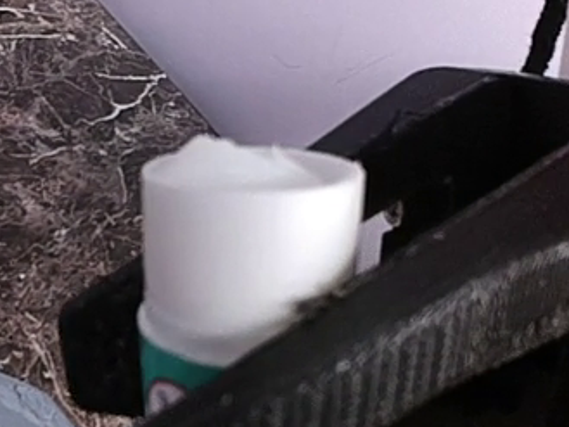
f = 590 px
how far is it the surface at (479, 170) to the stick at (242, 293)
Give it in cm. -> 6.5 centimeters
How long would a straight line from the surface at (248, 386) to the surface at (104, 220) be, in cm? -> 44.2 centimeters
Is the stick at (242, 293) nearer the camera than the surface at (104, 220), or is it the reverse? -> the stick at (242, 293)
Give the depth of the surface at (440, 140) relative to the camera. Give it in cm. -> 9.7 centimeters
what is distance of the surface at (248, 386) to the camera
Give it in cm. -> 4.6 centimeters
